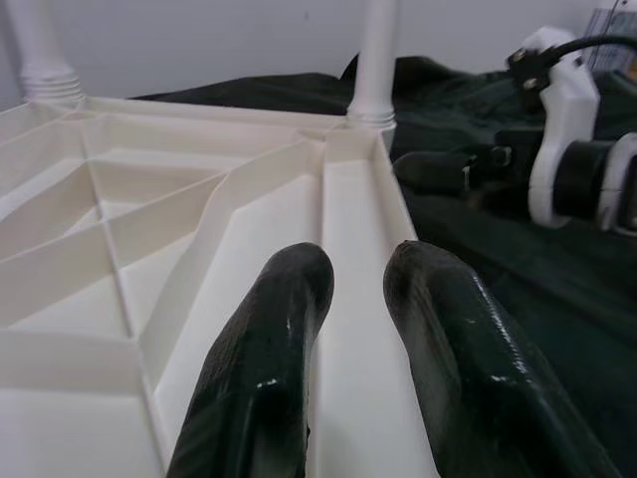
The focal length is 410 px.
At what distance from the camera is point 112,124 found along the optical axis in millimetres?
303

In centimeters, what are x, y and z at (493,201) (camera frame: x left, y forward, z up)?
(-10.7, 25.6, 2.3)

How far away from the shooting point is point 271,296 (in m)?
0.07

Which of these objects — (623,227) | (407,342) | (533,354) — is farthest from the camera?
(623,227)

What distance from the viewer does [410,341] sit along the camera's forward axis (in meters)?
0.08

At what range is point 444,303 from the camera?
67mm

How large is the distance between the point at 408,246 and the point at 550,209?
179 mm

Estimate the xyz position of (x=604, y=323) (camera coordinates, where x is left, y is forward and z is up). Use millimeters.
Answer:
(-181, 260, -54)

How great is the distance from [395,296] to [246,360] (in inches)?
1.73

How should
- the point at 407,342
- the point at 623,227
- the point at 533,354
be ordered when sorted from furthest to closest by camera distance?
1. the point at 623,227
2. the point at 407,342
3. the point at 533,354

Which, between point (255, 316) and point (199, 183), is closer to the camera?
point (255, 316)

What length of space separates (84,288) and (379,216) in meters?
0.16

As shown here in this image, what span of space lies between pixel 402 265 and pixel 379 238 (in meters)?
0.15

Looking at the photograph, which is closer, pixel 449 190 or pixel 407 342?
pixel 407 342

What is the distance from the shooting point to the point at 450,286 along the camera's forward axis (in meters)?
0.07

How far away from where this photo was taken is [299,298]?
2.85 inches

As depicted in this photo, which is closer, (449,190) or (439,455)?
(439,455)

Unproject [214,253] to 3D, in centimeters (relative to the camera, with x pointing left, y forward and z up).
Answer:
(5.7, 21.1, -0.8)

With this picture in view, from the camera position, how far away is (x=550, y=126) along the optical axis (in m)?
0.23

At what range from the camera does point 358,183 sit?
279 mm

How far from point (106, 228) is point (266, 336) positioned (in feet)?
0.52

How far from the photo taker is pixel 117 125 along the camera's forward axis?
0.994ft
